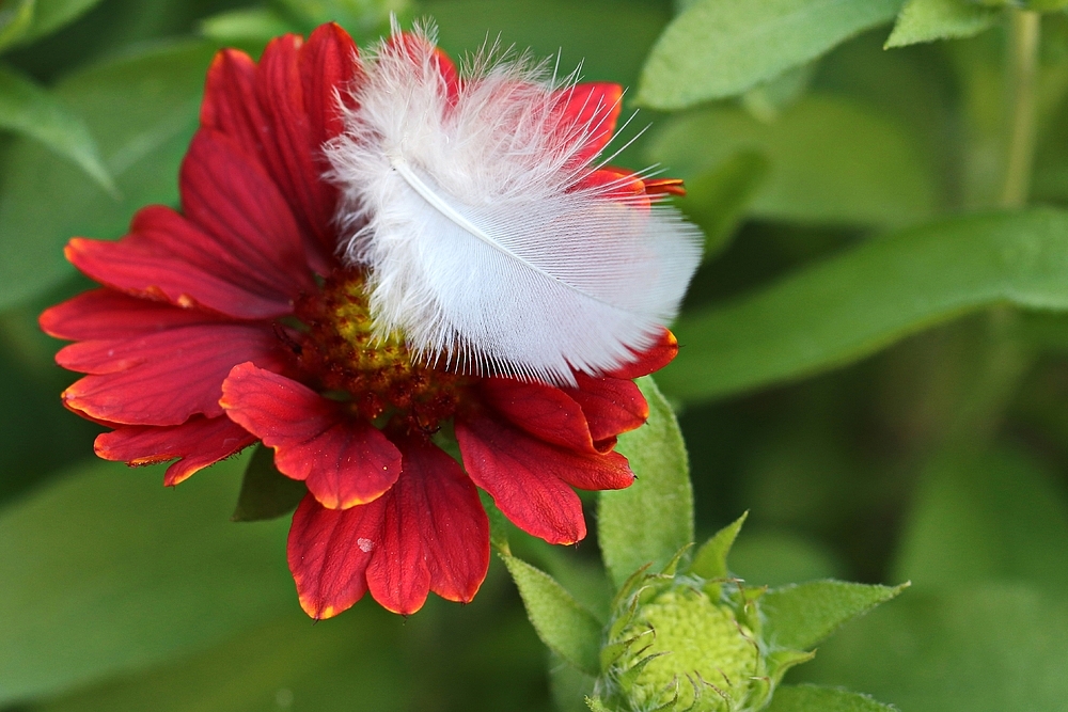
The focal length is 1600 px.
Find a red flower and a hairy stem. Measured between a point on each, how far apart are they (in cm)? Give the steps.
Red flower: pixel (314, 358), depth ≈ 17.5 cm
Hairy stem: pixel (1020, 105), depth ≈ 20.9 cm
Difference in the image plane ≈ 9.4 cm
Depth difference = 20.9 - 17.5 = 3.4 cm
Distance = √(difference in the image plane² + depth difference²) = √(9.4² + 3.4²) = 10.0 cm
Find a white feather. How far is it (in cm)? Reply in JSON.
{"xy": [500, 223], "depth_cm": 16.0}
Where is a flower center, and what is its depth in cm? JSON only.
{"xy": [368, 359], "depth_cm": 17.1}
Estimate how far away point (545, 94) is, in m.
0.17
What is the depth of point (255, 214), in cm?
17.7
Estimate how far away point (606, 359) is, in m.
0.15
